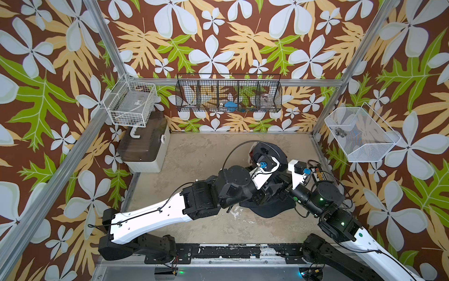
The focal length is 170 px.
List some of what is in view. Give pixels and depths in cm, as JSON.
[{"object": "black base rail", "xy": [293, 253], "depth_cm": 75.8}, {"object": "white box with brown lid", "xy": [141, 149], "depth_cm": 93.6}]
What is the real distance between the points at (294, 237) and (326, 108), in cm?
80.4
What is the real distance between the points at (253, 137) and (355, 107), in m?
0.589
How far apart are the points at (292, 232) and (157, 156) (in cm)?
79.0
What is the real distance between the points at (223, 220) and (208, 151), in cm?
45.3
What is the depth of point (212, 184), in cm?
45.2
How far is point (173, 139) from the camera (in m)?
1.199
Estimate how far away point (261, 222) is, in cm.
85.0
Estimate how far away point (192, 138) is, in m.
1.206
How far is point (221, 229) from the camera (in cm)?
83.0
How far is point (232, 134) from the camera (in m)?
1.229
